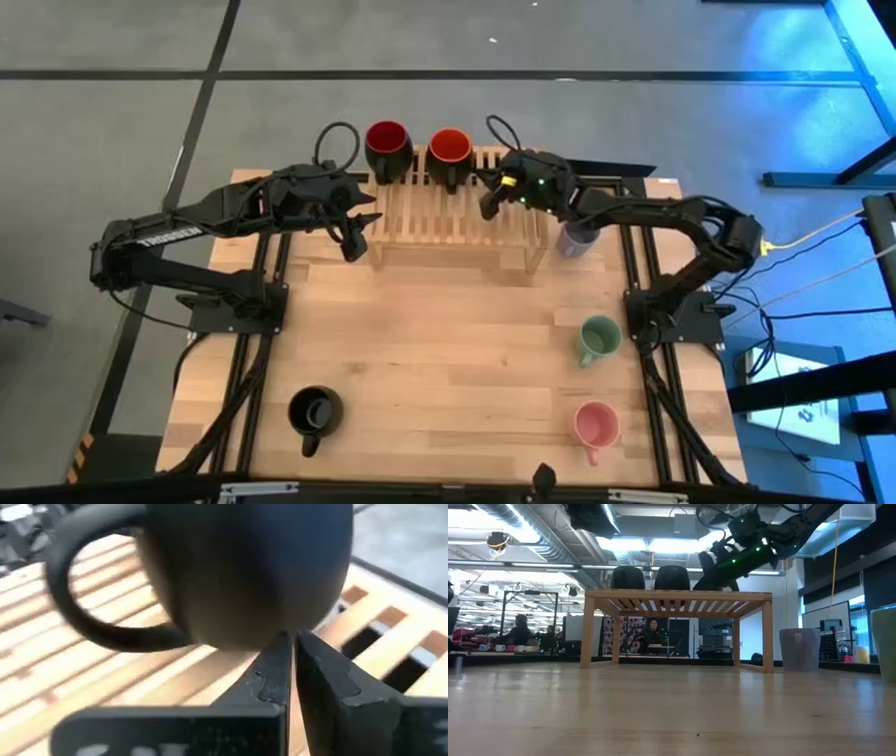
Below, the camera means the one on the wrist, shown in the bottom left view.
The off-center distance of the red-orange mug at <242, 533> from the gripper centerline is 1.7 cm left.
